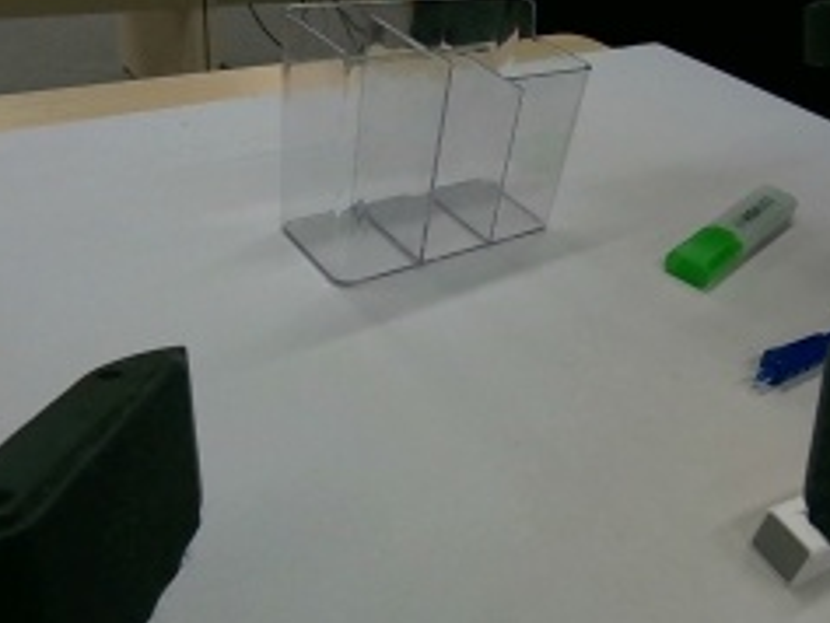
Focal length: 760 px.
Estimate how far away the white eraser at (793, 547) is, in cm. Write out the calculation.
Physical span ≈ 2.1 cm
Opposite edges: (772, 512), (810, 574)
Span in the image = √((810 - 772)² + (574 - 512)²) = 73 px
Depth = focal length × physical span / span in the image = 760 × 2.1 / 73 = 21.9 cm
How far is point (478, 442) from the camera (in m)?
0.269
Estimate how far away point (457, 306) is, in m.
0.331
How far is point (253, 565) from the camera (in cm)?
21.8
